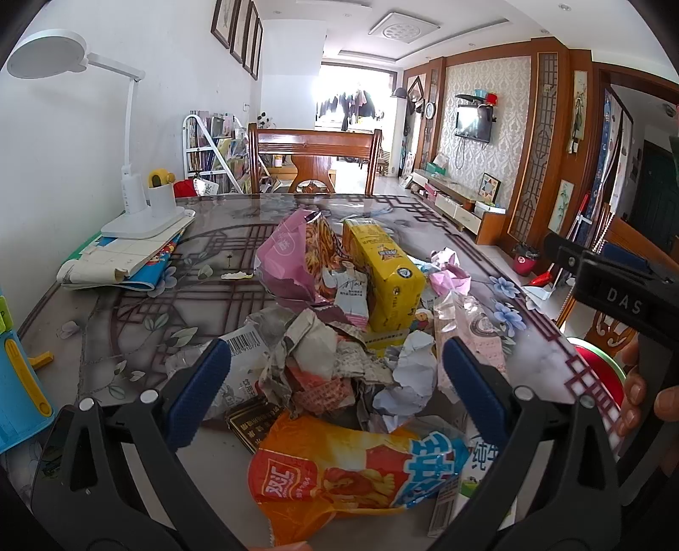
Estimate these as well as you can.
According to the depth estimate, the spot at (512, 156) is 7.2 feet from the camera.
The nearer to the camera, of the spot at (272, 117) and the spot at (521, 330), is the spot at (521, 330).
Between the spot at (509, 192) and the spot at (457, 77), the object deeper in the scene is the spot at (457, 77).
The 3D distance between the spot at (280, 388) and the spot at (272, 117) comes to 12.5 feet.
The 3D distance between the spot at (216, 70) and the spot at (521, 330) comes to 6.0 feet.
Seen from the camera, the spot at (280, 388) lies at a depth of 0.4 feet.
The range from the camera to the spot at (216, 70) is 3.7 feet.
